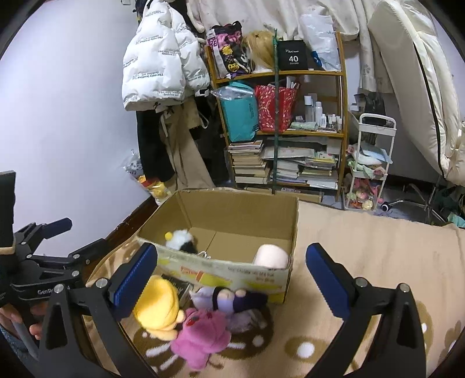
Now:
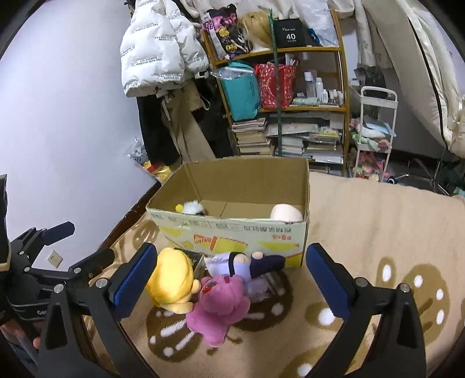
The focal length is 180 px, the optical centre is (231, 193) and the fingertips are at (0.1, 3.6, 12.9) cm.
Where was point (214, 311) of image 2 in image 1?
[196, 341]
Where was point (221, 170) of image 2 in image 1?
[212, 202]
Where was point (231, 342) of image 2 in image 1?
[213, 367]
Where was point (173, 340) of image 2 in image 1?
[158, 360]
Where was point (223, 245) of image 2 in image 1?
[208, 279]
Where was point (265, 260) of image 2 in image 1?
[248, 298]
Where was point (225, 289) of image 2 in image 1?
[208, 323]
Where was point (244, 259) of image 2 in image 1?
[227, 295]
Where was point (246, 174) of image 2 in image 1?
[236, 208]
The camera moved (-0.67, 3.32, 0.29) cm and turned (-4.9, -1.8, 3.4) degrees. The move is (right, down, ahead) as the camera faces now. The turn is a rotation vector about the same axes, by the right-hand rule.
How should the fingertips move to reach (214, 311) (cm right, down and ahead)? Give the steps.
In image 1: (196, 341)
Lens distortion: too large to triangulate
Depth: about 17.4 cm
Right of the camera: about -2.0 cm
Down from the camera: about 13.7 cm
From the fingertips = (right, down, depth) - fingertips = (-2.0, 13.7, 17.4) - (0.1, 3.6, 12.9) = (-2.1, 10.1, 4.5) cm
Between the fingers? no
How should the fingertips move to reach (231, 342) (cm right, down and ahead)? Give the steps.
In image 1: (213, 367)
Lens distortion: too large to triangulate
Depth: about 18.7 cm
Right of the camera: about 0.0 cm
Down from the camera: about 21.0 cm
From the fingertips = (right, down, depth) - fingertips = (0.0, 21.0, 18.7) - (0.1, 3.6, 12.9) = (-0.1, 17.4, 5.8) cm
Between the fingers? no
